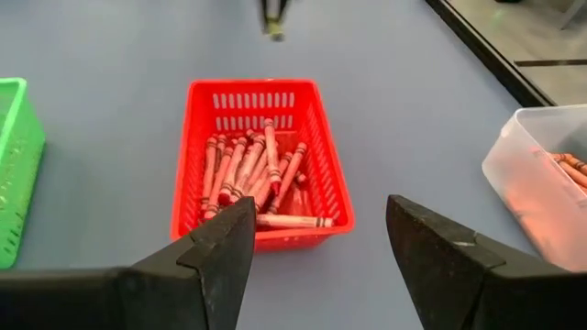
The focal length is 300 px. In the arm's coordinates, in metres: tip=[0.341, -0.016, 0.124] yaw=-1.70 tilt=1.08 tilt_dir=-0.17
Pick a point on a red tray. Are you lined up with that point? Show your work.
Red tray: at (261, 165)
Going straight down, the gripper lands at: (293, 312)
Offset right in the image: about -0.030 m
Offset up in the image: about 0.107 m
Image right, in the arm's axes = (cos(yaw), sin(yaw)) = (cos(-1.70), sin(-1.70)) = (-0.129, -0.992)
Image up, in the arm's axes = (-sin(yaw), cos(yaw)) = (0.992, -0.129)
Move = offset right * image right + offset up * image up = -0.030 * (-0.129, -0.992) + 0.107 * (0.992, -0.129) = (0.110, 0.016) m
Goal = tip + move = (0.341, -0.016) + (0.110, 0.016) = (0.451, 0.000) m
Distance to move = sqrt(0.110^2 + 0.016^2) = 0.111 m
Lined up (within 0.02 m)? 0.111 >= 0.02, so no
